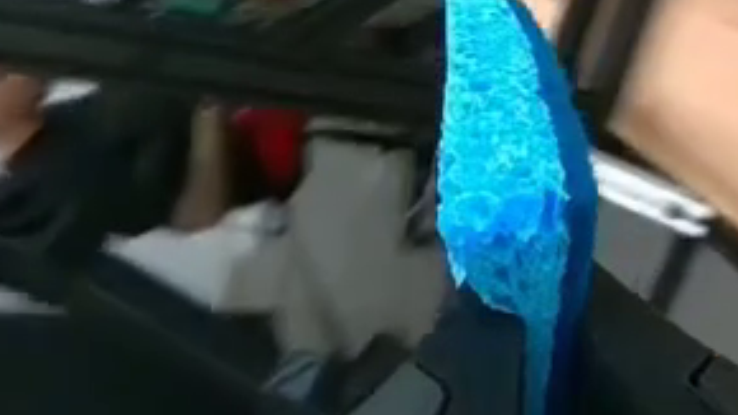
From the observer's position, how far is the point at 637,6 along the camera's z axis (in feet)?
1.670

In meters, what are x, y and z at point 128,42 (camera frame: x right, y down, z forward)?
(-0.119, -0.084, 0.428)

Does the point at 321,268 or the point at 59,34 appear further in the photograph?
the point at 321,268

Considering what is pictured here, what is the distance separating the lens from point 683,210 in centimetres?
46.7

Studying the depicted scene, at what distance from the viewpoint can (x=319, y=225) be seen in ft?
11.333

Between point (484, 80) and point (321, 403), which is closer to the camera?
point (484, 80)

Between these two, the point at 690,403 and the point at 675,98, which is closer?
the point at 690,403

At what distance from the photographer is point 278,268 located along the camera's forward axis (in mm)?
3834

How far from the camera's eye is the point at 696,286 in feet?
1.514

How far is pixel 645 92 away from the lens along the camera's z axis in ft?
1.683

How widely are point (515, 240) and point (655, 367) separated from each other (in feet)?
0.066

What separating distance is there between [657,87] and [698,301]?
0.136m

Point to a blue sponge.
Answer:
(517, 253)

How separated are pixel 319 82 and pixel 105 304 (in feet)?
0.806

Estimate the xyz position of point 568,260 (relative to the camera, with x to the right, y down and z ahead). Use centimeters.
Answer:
(2.1, 0.6, 8.6)

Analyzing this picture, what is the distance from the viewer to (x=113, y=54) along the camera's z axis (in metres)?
0.427

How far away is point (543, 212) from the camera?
85mm

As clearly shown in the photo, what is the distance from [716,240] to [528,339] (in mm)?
408
